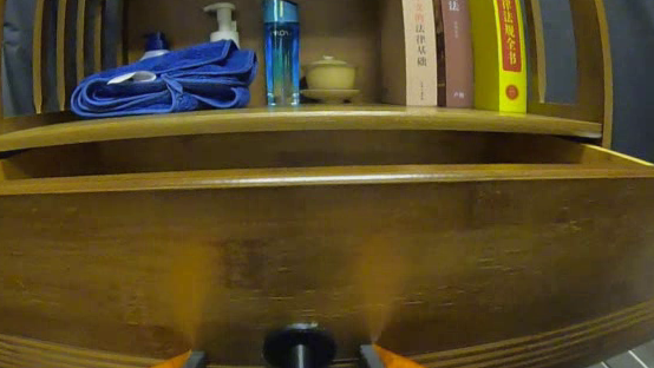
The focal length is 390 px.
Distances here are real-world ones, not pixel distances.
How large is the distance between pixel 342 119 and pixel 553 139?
20.7 centimetres

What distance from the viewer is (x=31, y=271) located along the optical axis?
0.125 meters

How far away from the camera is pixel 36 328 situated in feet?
0.434

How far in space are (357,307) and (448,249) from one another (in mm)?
43

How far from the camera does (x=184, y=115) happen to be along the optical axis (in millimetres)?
310

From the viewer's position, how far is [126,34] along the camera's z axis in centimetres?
54.5

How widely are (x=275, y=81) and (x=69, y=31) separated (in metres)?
0.310

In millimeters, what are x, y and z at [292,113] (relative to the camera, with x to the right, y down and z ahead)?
(-24, -57, 267)

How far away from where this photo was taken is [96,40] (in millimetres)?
440

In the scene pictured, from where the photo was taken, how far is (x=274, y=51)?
1.778ft

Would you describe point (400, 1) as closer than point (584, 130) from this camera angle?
No

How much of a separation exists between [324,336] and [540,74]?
41.0 cm

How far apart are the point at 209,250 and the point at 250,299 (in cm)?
2.7

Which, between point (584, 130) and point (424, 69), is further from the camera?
point (424, 69)

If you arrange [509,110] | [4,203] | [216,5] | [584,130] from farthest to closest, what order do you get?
[216,5] → [509,110] → [584,130] → [4,203]

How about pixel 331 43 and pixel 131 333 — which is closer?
pixel 131 333

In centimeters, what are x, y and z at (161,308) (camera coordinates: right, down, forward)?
(-6.4, 5.6, 13.5)

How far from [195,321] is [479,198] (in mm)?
122

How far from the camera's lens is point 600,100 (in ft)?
0.935

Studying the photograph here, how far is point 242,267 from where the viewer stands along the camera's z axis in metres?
0.133

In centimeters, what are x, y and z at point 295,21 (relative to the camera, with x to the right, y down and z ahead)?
(-4.0, -28.0, 53.4)

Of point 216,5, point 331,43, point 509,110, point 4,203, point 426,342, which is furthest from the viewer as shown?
point 331,43

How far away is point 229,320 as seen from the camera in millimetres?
139
